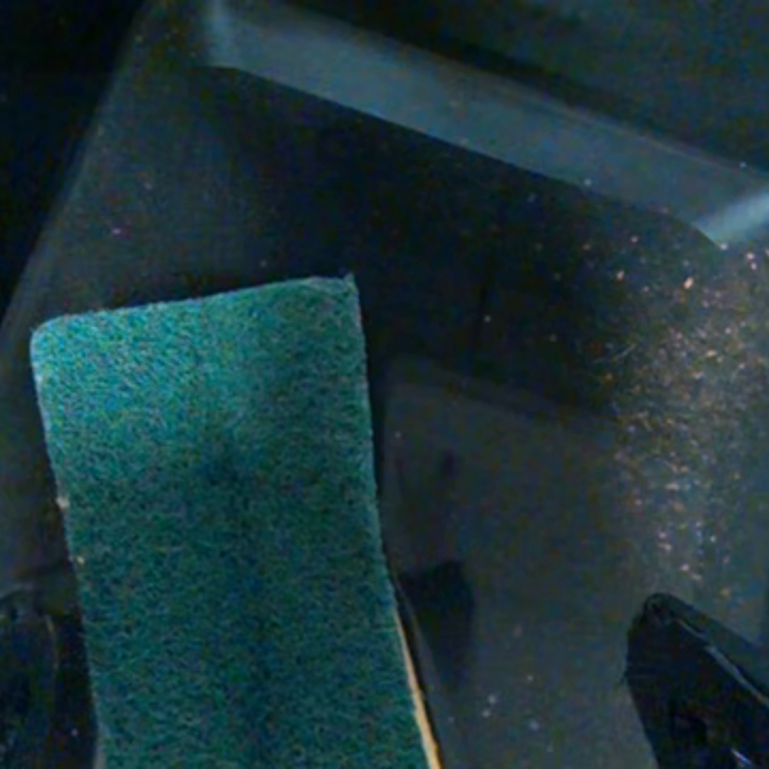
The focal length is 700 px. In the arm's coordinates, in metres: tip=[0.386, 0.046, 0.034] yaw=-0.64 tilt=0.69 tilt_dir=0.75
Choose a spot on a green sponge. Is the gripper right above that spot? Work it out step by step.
Green sponge: at (221, 532)
Going straight down, the gripper lands at: (315, 611)
Gap right in the image ≈ -0.017 m
Gap up in the image ≈ 0.014 m
Image right, in the arm's axes = (cos(yaw), sin(yaw)) = (cos(-0.64), sin(-0.64)) = (0.802, -0.597)
Image up, in the arm's axes = (-sin(yaw), cos(yaw)) = (0.597, 0.802)
Move = gap right · image right + gap up · image up = -0.017 · (0.802, -0.597) + 0.014 · (0.597, 0.802) = (-0.005, 0.021) m
New position = tip + move = (0.386, 0.046) + (-0.005, 0.021) = (0.381, 0.067) m
Length of the move = √((-0.005)² + 0.021²) = 0.022 m
Lined up (within 0.02 m)? 0.022 ≥ 0.02, so no
